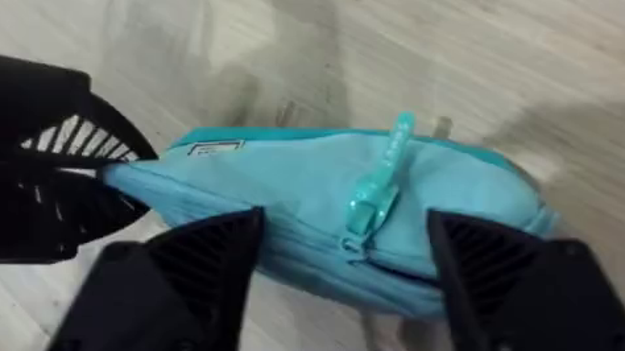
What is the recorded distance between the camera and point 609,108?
22.5 cm

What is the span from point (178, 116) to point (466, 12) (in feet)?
0.66

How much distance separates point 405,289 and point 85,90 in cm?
17.3

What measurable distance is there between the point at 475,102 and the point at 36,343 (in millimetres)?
402

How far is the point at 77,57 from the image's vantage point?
1.268ft

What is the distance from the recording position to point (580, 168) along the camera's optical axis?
0.23 m

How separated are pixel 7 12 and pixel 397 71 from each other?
0.35 meters

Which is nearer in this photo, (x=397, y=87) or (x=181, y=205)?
(x=181, y=205)

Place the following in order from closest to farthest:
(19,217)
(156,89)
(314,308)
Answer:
(19,217)
(314,308)
(156,89)

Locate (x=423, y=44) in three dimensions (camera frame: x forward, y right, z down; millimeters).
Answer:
(265, 62, -73)

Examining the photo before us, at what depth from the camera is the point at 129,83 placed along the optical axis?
0.36 m

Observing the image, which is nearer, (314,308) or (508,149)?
(508,149)

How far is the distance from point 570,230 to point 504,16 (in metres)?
0.12

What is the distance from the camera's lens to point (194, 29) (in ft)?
1.10

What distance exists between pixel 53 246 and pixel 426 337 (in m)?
0.19

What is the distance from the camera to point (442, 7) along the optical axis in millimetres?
260

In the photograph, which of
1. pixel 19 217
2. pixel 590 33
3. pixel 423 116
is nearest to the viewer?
pixel 19 217

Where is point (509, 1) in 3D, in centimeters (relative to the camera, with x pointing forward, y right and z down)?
(24.4, 10.2, -9.0)

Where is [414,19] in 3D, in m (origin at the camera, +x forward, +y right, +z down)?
(0.267, 0.057, -0.087)

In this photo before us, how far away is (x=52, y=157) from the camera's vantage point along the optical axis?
22.1 centimetres

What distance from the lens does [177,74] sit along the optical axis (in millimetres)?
343

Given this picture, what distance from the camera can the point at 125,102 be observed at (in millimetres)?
365

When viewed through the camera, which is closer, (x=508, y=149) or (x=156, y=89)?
(x=508, y=149)
